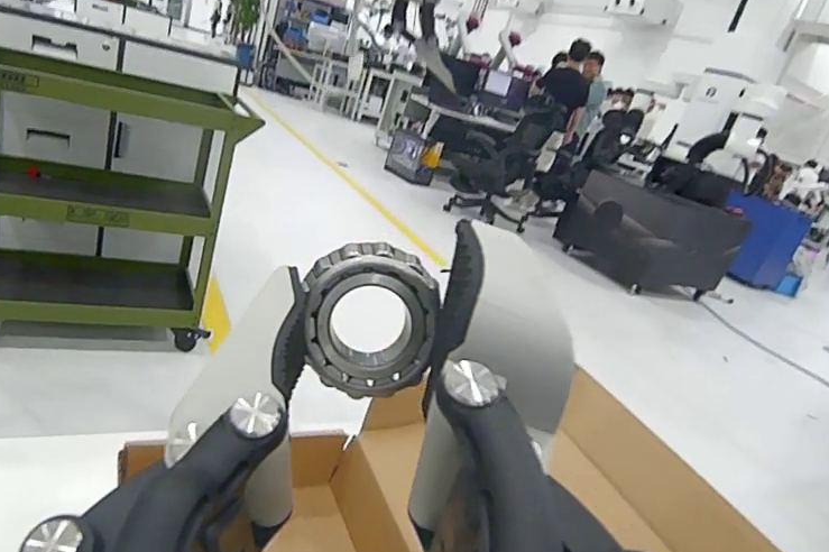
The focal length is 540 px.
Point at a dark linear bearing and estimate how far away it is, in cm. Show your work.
Position in the image: (370, 264)
Edge pixels: (369, 242), (374, 396)
Apparent span = √((374 - 369)² + (396 - 242)²) = 154 px
Actual span ≈ 3.6 cm
Depth = focal length · actual span / apparent span = 540 · 3.6 / 154 = 12.6 cm
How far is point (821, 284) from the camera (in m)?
4.83
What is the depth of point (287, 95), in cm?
604.9
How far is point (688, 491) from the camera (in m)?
0.44
